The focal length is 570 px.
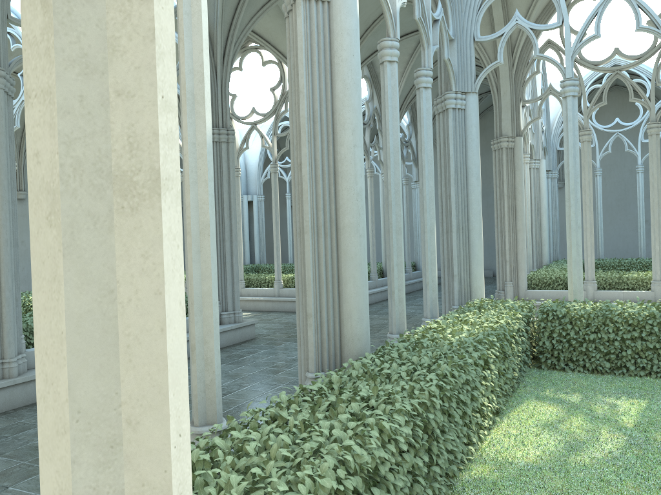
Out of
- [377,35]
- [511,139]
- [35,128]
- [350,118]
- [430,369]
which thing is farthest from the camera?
[377,35]

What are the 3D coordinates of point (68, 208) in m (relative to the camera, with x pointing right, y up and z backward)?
(-0.29, 0.04, -0.63)

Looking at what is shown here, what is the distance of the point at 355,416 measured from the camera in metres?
3.58

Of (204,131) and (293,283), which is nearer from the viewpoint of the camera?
(204,131)

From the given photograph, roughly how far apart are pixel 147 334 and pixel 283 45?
1491 centimetres

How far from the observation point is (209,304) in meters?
3.37

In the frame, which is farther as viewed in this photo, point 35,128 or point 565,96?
point 565,96

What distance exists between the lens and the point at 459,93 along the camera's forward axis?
873 centimetres

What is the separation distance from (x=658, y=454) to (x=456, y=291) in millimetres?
4338

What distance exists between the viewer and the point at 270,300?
15.7 m

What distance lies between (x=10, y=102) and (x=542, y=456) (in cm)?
717

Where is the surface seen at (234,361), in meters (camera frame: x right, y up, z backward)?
(-1.52, -1.81, -9.06)

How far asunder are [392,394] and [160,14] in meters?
3.07

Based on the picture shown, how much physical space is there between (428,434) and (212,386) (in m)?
1.52

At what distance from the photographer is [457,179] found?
875cm

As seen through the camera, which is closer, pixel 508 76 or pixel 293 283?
pixel 508 76

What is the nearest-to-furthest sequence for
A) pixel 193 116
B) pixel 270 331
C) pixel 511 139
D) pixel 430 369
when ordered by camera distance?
pixel 193 116 < pixel 430 369 < pixel 270 331 < pixel 511 139

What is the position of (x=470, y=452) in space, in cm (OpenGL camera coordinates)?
(110, -161, -449)

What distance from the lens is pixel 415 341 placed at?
16.9ft

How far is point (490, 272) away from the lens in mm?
25606

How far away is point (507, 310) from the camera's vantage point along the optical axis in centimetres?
722

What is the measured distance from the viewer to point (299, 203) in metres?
4.71

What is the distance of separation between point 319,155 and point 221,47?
712 cm
